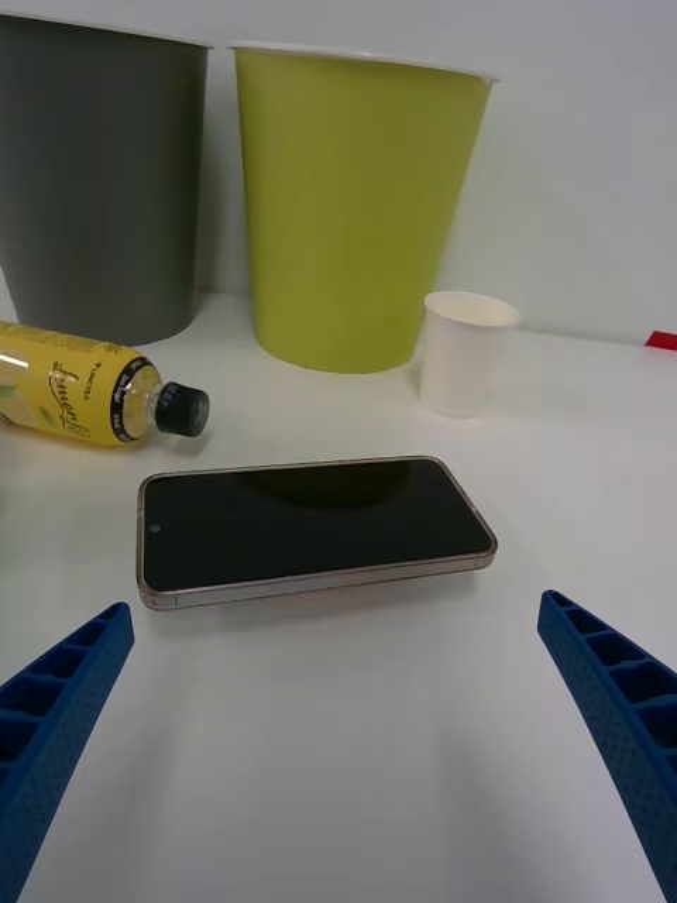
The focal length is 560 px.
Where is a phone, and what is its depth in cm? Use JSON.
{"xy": [315, 525], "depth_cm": 25.8}
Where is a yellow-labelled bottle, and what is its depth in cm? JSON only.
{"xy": [85, 401], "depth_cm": 32.1}
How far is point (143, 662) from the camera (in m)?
0.23
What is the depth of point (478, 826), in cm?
19.3
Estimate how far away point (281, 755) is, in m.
0.21
